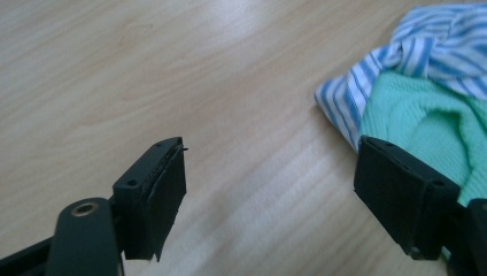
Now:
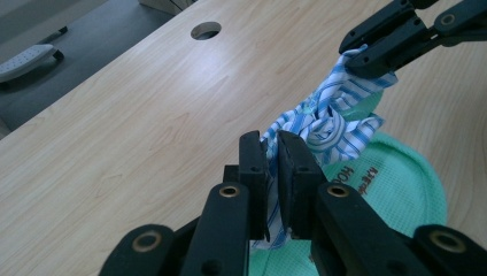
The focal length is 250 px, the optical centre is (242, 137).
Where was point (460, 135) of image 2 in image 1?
out of view
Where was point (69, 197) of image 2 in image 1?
[85, 40]
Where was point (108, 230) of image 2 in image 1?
[132, 80]
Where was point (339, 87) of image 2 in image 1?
moved
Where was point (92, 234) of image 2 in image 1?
[111, 81]
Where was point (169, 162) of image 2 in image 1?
[214, 19]
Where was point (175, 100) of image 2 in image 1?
out of view
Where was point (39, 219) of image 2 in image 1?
[48, 58]
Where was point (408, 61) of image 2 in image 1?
moved
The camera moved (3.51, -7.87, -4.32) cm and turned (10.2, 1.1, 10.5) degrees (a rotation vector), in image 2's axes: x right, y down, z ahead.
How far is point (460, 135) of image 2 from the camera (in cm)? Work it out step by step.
In image 1: out of view, so can't triangulate
Depth by eye ~ 22.4 cm
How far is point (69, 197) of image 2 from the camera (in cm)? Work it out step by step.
In image 1: (85, 40)
Lens distortion: small
Corrected for the turn = (85, 40) rotated by (-10.2, -1.1, -10.5) degrees = (74, 116)
Parallax in y = 116 - 197 = -81 px
Pixels from centre = 116 - 137 = -21 px
Depth = (focal length * move down - pixels from centre * move ahead) / parallax = (250 * (-7.87) - (-21) * (-4.32)) / (-81) = (-1967.5 - 90.72) / (-81) = -2058.22 / (-81) = 25.4 cm
